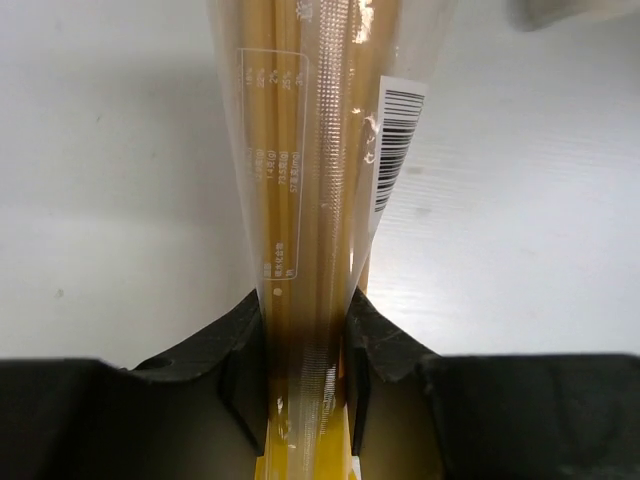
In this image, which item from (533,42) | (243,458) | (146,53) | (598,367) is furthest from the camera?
(533,42)

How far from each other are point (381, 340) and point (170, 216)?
16.9cm

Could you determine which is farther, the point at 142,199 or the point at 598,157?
the point at 598,157

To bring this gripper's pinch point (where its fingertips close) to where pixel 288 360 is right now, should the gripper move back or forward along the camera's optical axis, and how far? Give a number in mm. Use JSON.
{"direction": "back", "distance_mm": 35}

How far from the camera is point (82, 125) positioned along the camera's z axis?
0.653 ft

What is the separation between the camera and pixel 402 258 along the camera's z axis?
0.838 feet

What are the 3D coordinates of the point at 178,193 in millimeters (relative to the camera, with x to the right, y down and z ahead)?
(-80, -29, 217)

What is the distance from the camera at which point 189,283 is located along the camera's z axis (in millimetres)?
230

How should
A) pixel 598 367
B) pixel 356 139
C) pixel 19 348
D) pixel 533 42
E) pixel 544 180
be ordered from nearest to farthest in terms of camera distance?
pixel 598 367, pixel 356 139, pixel 19 348, pixel 533 42, pixel 544 180

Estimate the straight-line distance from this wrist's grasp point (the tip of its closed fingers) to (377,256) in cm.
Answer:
11.0

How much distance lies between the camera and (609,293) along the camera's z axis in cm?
30.2

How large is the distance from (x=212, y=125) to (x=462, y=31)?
156mm

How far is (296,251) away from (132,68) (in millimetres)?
155

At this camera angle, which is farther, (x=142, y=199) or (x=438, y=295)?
(x=438, y=295)

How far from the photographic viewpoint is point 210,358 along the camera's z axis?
0.251 ft

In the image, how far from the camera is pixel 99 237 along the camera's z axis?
0.701 ft

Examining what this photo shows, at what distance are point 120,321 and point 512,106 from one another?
10.81 inches

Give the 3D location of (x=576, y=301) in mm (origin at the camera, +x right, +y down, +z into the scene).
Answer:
(194, 43, 296)

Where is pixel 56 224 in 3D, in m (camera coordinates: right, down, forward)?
(-0.143, -0.011, 0.207)

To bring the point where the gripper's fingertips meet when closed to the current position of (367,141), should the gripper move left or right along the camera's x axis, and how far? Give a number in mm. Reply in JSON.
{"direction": "right", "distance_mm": 18}

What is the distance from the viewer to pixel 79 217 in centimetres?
20.9

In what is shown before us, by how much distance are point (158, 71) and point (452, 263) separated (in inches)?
8.28

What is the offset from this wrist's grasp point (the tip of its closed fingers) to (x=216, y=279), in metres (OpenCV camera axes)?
(-0.057, 0.004, 0.084)

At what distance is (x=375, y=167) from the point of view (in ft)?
0.375

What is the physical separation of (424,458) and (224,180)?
202 millimetres

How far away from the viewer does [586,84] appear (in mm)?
254

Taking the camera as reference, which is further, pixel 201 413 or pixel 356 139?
pixel 356 139
